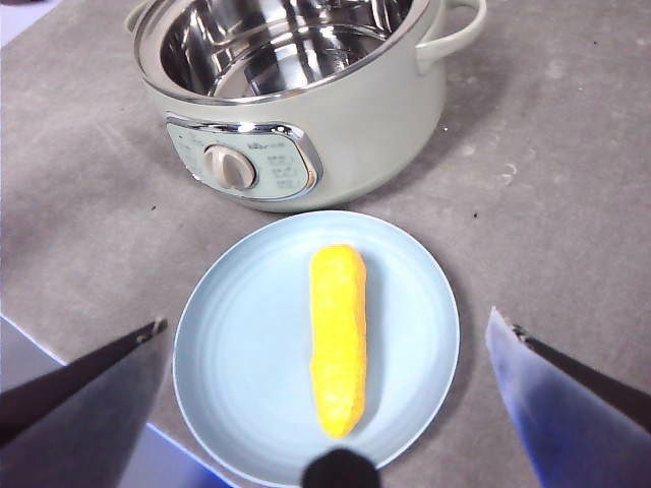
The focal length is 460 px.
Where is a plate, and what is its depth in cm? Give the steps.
Position in the image: (242, 345)
Endpoints: (173, 378), (457, 313)
Span in the image = √((457 − 173)² + (378 − 313)²) = 291 px
True span ≈ 19.9 cm
Distance from the camera = focal length × true span ÷ span in the image = 460 × 19.9 ÷ 291 = 31.5 cm
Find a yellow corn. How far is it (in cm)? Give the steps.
Position in the image: (338, 269)
Endpoints: (338, 245), (338, 436)
Span in the image = 436 − 245 = 191 px
True span ≈ 12.7 cm
Distance from the camera = focal length × true span ÷ span in the image = 460 × 12.7 ÷ 191 = 30.6 cm
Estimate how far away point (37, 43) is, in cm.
70.2
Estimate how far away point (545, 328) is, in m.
0.31
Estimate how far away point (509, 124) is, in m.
0.42
